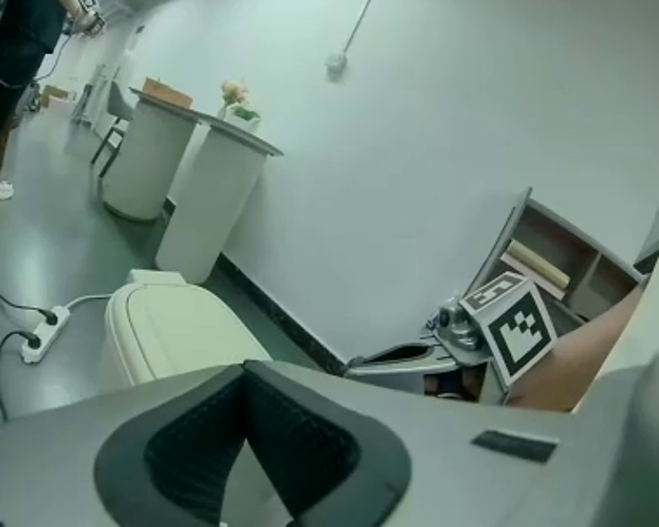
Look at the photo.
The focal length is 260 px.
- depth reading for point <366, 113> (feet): 4
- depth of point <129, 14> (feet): 9
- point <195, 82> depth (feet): 6
